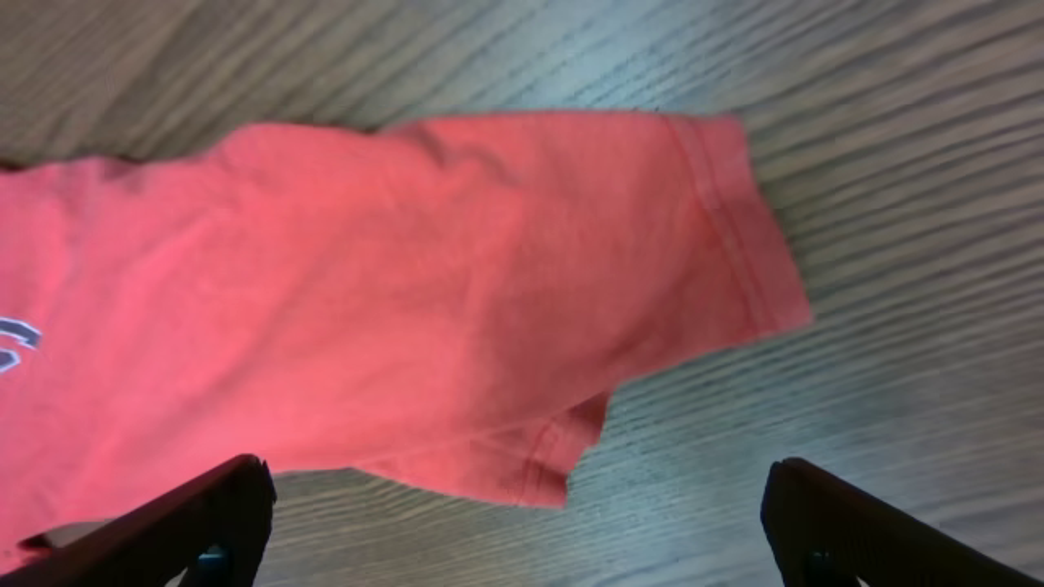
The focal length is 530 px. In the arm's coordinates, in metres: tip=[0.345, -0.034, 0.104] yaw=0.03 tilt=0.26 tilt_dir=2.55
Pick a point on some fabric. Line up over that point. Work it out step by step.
Fabric: at (320, 299)
Going straight down, the gripper lands at: (582, 304)
Error right in the picture ≈ -0.112 m
Error up in the picture ≈ -0.007 m
Picture right, in the arm's axes = (cos(yaw), sin(yaw)) = (cos(0.03), sin(0.03)) = (1.000, 0.030)
Picture up, in the arm's axes = (-sin(yaw), cos(yaw)) = (-0.030, 1.000)
Move = error right * picture right + error up * picture up = -0.112 * (1.000, 0.030) + (-0.007) * (-0.030, 1.000) = (-0.112, -0.010) m
Target = tip + move = (0.345, -0.034) + (-0.112, -0.010) = (0.233, -0.044) m
Length of the move = sqrt((-0.112)^2 + (-0.010)^2) = 0.112 m
Lined up before the move (within 0.02 m)? 0.112 >= 0.02, so no
